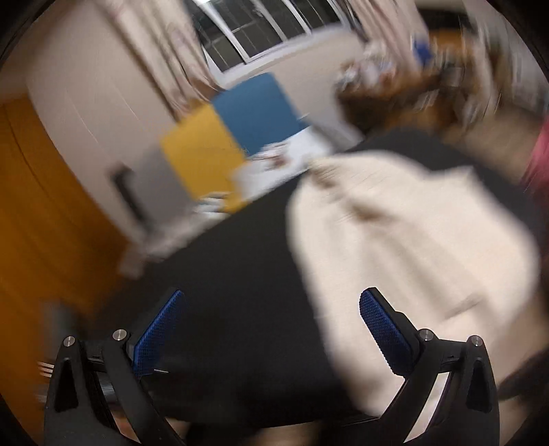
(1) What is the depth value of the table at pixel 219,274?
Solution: The distance between the lens and the table at pixel 219,274 is 44.0 cm.
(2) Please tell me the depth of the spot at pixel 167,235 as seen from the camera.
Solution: Measured from the camera, the spot at pixel 167,235 is 104.6 cm away.
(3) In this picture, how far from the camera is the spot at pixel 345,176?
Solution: Measured from the camera, the spot at pixel 345,176 is 40.5 cm away.
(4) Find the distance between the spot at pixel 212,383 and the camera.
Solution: Along the camera's viewing axis, the spot at pixel 212,383 is 24.9 cm out.
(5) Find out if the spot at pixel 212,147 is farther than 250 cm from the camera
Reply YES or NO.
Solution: NO.
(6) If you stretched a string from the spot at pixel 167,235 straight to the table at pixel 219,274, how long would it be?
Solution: The spot at pixel 167,235 and the table at pixel 219,274 are 75.5 cm apart.
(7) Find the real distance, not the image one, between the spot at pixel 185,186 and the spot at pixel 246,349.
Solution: A string stretched from the spot at pixel 185,186 to the spot at pixel 246,349 would measure 110.2 cm.
